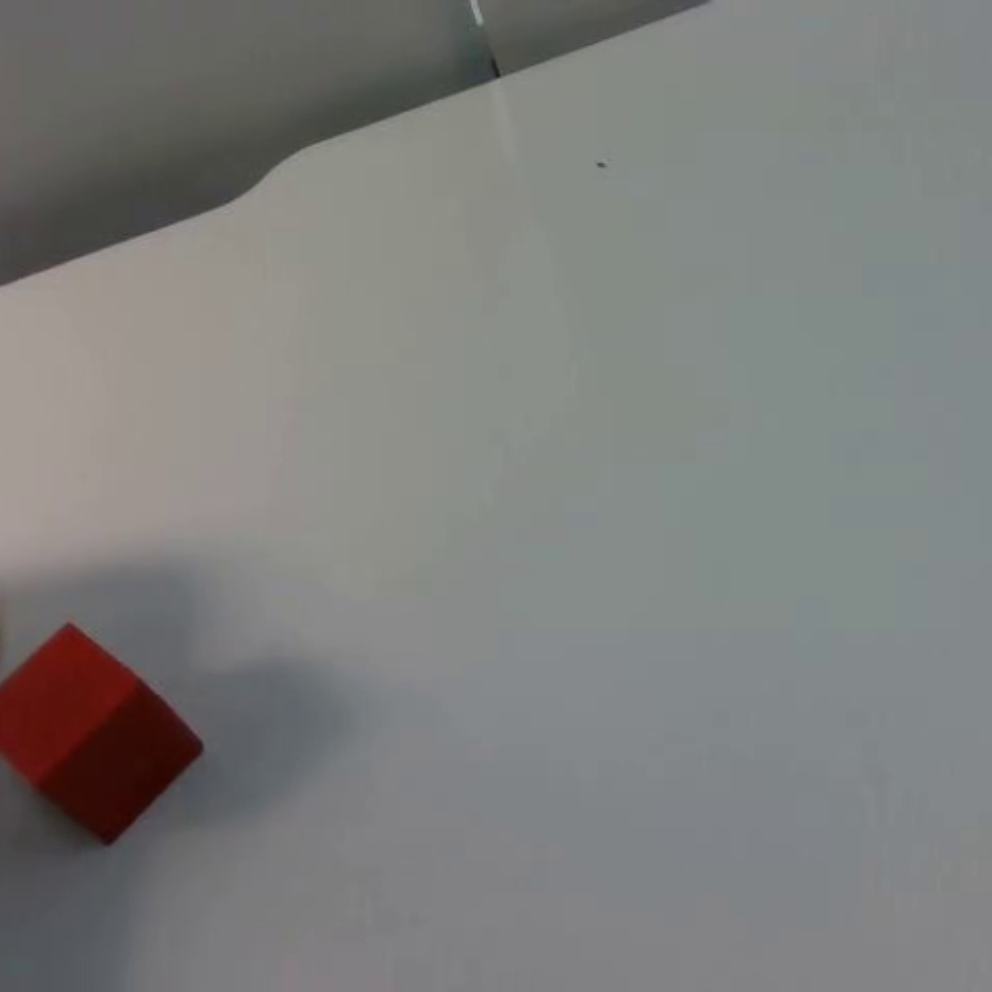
the cube seen at (83, 736) length estimate: 6.9 cm
